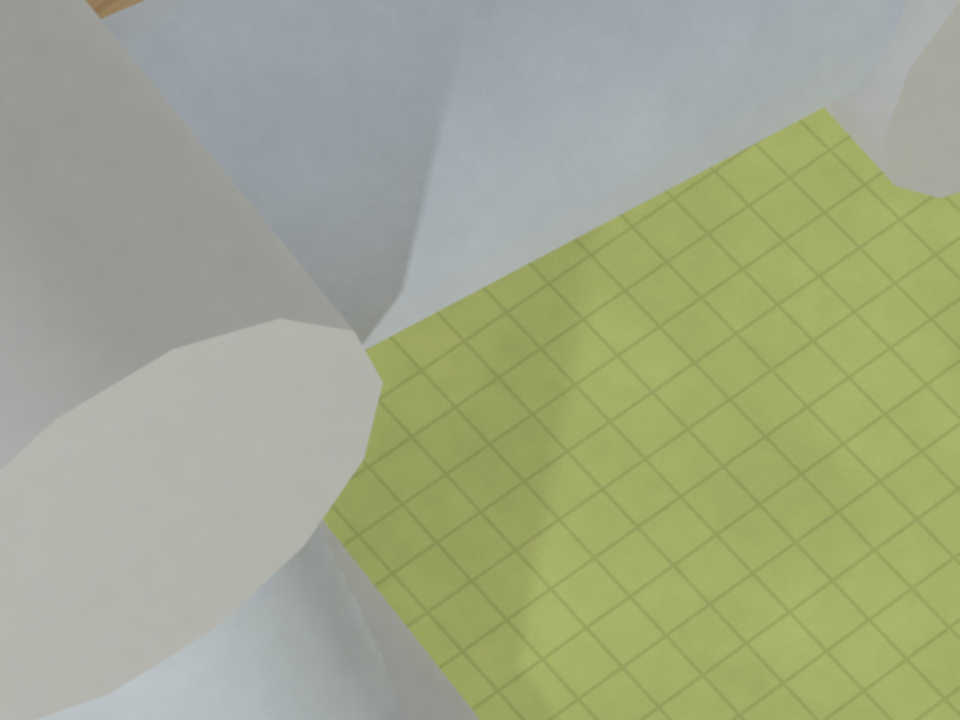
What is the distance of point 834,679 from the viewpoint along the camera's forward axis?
1.234 m

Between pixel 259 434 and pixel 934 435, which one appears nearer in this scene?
pixel 259 434

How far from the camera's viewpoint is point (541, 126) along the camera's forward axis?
0.837m

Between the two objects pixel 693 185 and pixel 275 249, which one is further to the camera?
pixel 693 185

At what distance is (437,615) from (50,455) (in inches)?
20.78

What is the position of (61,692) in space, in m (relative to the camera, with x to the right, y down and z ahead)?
(-0.076, 0.060, 0.790)

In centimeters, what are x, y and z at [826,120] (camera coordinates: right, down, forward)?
(10.6, -7.3, 133.3)

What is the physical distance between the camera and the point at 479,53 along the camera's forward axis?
82.7cm

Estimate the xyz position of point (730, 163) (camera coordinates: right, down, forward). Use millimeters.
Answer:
(76, -60, 1325)

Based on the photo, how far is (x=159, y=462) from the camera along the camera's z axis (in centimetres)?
74.8

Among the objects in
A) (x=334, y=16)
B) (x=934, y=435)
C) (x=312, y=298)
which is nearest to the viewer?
(x=312, y=298)

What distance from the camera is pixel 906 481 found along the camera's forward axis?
4.156 feet

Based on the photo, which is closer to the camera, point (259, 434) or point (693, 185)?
point (259, 434)

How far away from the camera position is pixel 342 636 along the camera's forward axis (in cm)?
92.0

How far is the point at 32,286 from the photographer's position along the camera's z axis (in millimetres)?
729

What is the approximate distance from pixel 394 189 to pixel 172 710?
0.410 feet

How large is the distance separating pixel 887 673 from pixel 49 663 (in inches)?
19.52

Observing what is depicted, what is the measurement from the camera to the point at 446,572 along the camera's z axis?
1252mm

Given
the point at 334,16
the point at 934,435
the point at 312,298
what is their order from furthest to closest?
the point at 934,435
the point at 334,16
the point at 312,298

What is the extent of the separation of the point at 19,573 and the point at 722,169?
23.75 inches

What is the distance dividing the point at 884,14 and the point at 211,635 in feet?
0.653

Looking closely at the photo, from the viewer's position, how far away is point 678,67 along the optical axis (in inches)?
34.07

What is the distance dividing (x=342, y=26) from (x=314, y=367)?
0.084 meters
